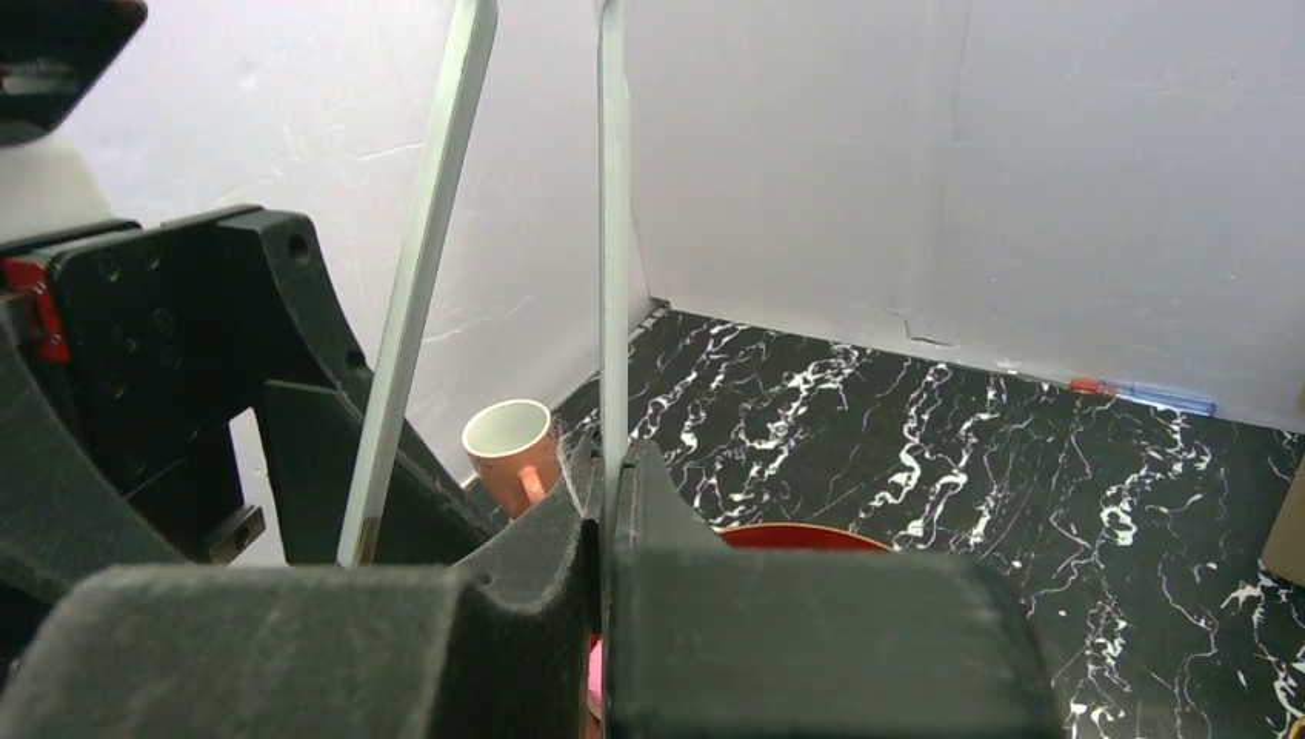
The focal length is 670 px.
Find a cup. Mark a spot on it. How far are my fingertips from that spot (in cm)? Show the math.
Where the fingertips would meet: pixel (618, 455), depth ≈ 14.9 cm
Cup: pixel (510, 438), depth ≈ 63.1 cm
Ahead = object depth − fingertip depth = 63.1 − 14.9 = 48.2 cm
Right of the fingertips ≈ -12.8 cm
Down from the fingertips ≈ 4.1 cm
Straight-line distance = √(ahead² + right² + down²) = √(48.2² + (-12.8)² + 4.1²) = 50.0 cm
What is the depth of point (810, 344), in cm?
83.0
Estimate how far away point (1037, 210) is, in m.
0.653
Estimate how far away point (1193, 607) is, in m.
0.474
